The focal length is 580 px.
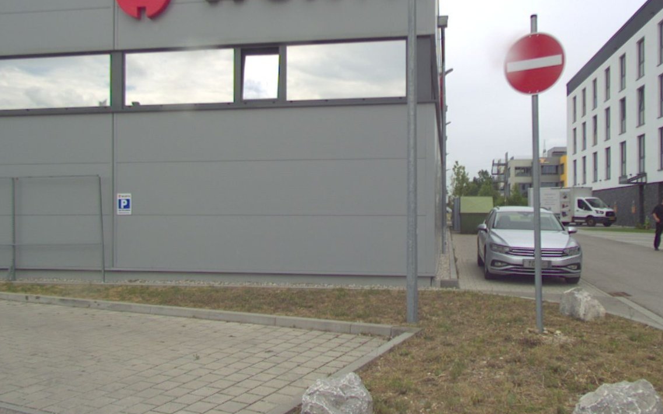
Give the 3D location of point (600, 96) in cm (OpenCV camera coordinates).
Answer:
(2275, -907, 4841)

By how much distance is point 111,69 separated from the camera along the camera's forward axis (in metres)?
11.5

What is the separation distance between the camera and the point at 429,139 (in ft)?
33.7

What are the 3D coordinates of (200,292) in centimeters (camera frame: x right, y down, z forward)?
(-214, 136, 963)

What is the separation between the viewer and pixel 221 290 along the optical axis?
31.8 ft

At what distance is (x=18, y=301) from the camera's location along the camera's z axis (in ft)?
29.6

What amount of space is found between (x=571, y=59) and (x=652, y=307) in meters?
4.68

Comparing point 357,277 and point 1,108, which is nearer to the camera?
point 357,277

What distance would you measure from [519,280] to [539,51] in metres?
6.78

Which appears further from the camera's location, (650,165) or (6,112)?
(650,165)

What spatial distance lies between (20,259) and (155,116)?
3.98 m

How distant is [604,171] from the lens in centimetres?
4755

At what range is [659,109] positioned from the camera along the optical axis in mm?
35359

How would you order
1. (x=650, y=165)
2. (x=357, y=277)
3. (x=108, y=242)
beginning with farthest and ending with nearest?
1. (x=650, y=165)
2. (x=108, y=242)
3. (x=357, y=277)

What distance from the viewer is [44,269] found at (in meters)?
11.7

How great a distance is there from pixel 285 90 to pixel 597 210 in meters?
36.1

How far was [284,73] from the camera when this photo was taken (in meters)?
11.0

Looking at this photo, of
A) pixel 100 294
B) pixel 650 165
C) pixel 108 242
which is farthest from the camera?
pixel 650 165

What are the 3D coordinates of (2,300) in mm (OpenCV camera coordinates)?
(-5145, 1415, 9274)

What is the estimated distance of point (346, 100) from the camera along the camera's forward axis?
10675 millimetres

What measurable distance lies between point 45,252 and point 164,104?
147 inches

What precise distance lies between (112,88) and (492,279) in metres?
8.37

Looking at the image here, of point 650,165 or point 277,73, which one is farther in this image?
point 650,165
